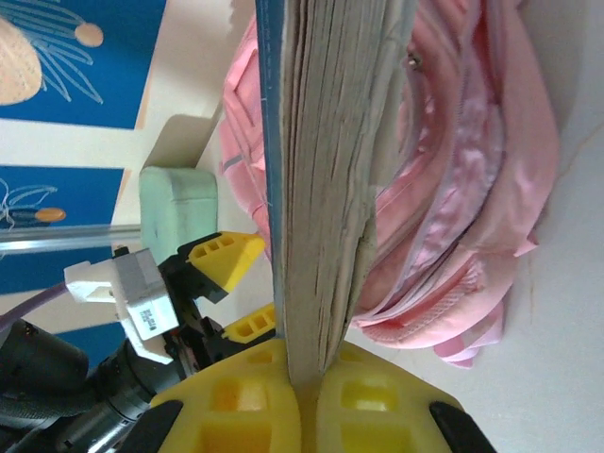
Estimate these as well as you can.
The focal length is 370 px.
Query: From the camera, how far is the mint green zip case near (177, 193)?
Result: 67.0 centimetres
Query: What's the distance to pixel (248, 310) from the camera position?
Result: 63.8 centimetres
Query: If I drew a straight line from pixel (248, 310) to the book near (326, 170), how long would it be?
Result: 60.1 centimetres
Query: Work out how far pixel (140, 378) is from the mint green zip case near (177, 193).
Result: 45.5 centimetres
